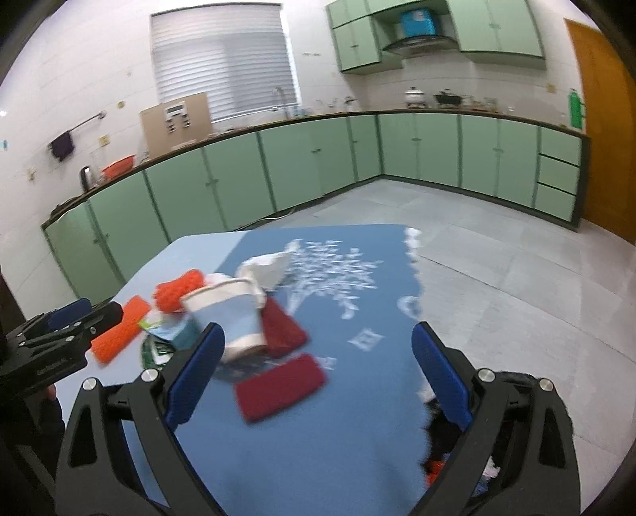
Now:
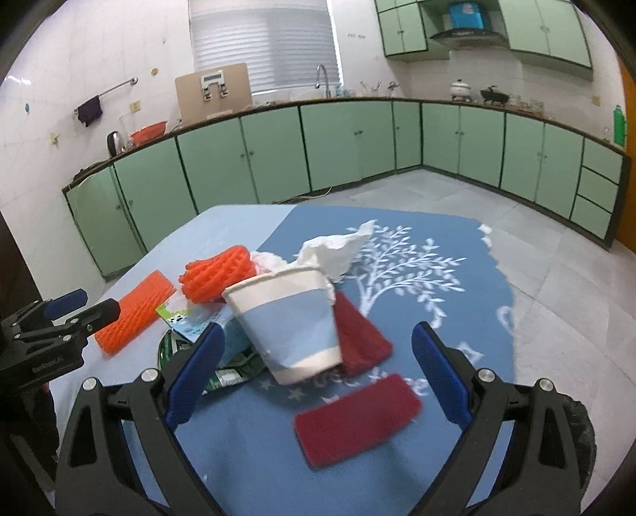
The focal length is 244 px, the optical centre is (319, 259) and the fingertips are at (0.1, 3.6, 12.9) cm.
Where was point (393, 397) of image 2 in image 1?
[302, 369]
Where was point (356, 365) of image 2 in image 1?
[278, 348]
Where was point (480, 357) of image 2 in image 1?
[381, 338]
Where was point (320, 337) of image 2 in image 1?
[245, 327]
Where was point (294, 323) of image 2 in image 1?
[227, 318]
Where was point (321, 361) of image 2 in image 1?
[245, 343]
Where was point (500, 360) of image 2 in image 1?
[398, 340]
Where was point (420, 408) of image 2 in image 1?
[326, 378]
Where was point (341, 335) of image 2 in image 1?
[267, 328]
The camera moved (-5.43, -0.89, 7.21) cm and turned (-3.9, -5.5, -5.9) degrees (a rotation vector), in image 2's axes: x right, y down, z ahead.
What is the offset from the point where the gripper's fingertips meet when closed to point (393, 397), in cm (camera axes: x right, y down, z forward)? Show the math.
In image 1: (302, 369)
Lens distortion: too large to triangulate
Depth ≈ 14.2 cm
Right of the camera ≈ 5.1 cm
Down from the camera ≈ 9.4 cm
Offset = (right, down, depth) - fingertips = (5.1, 9.4, 14.2) - (0.1, 3.6, 12.9) = (5.0, 5.8, 1.3) cm
Between the fingers? no
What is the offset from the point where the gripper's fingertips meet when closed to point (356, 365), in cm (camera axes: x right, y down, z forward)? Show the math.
In image 1: (278, 348)
Lens distortion: too large to triangulate
Depth ≈ 17.0 cm
Right of the camera ≈ 2.8 cm
Down from the camera ≈ 8.0 cm
Offset = (right, down, depth) - fingertips = (2.8, 8.0, 17.0) - (0.1, 3.6, 12.9) = (2.7, 4.4, 4.1) cm
Between the fingers? no
